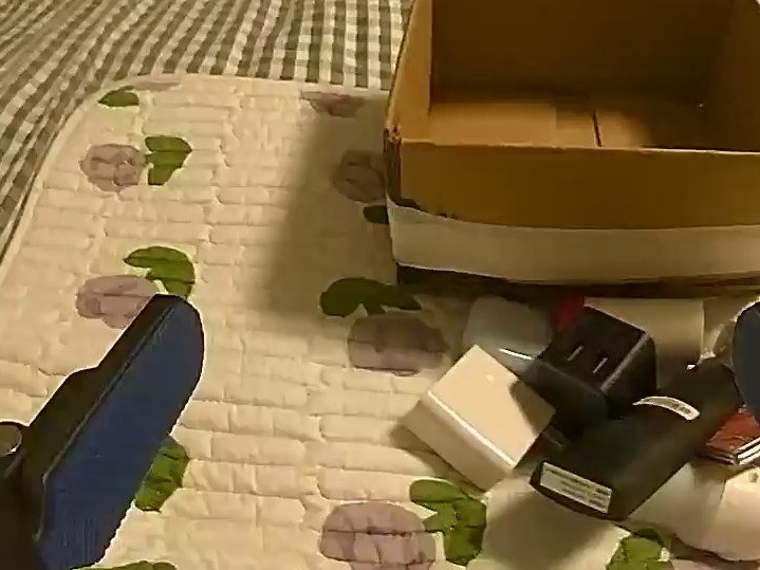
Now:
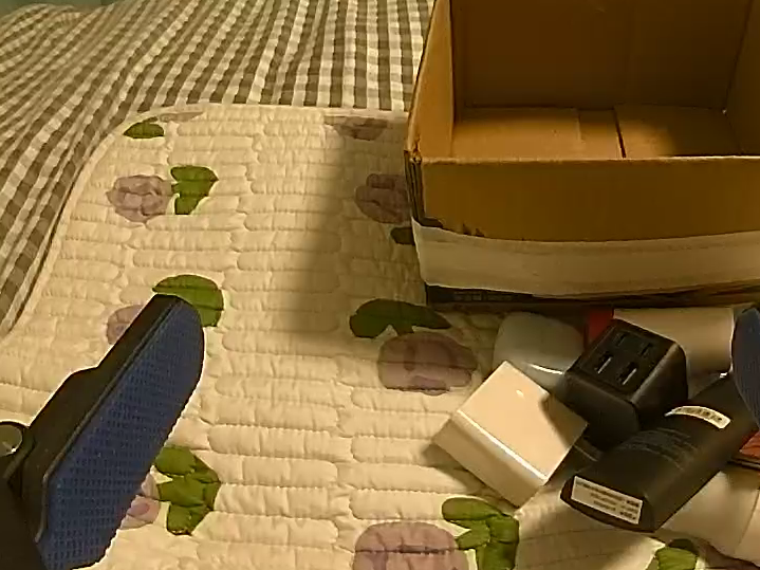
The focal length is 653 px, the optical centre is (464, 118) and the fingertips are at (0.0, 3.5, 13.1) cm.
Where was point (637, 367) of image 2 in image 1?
[607, 356]
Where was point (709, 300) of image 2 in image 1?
[680, 292]
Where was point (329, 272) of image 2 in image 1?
[302, 248]
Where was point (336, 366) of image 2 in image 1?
[306, 343]
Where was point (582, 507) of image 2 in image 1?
[551, 493]
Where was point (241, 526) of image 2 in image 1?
[209, 503]
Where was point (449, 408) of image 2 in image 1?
[419, 390]
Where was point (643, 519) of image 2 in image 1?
[611, 508]
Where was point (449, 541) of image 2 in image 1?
[417, 524]
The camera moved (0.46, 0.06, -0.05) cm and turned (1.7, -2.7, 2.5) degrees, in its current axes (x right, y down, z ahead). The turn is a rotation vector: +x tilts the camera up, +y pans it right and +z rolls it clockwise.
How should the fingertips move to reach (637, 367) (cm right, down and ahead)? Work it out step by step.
In image 1: (607, 356)
Lens distortion: too large to triangulate
Depth: about 25.9 cm
Right of the camera: about 7.4 cm
Down from the camera: about 10.7 cm
Offset = (right, down, depth) - fingertips = (7.4, 10.7, 25.9) - (0.0, 3.5, 13.1) = (7.4, 7.2, 12.8) cm
Between the fingers? no
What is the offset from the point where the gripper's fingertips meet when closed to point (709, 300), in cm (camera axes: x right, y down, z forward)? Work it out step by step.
In image 1: (680, 292)
Lens distortion: too large to triangulate
Depth: about 32.6 cm
Right of the camera: about 13.3 cm
Down from the camera: about 9.9 cm
Offset = (right, down, depth) - fingertips = (13.3, 9.9, 32.6) - (0.0, 3.5, 13.1) = (13.3, 6.4, 19.5) cm
Between the fingers? no
